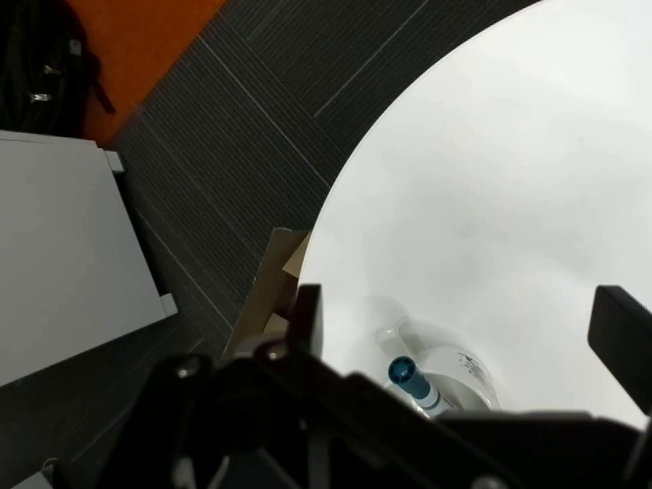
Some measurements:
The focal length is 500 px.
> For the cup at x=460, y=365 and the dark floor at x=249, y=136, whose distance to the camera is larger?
dark floor
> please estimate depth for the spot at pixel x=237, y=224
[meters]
1.249
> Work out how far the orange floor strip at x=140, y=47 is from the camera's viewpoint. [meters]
1.293
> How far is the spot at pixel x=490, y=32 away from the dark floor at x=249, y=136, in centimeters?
90.6
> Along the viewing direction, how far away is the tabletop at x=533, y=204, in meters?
0.374
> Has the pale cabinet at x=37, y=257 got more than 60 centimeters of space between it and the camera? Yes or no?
yes
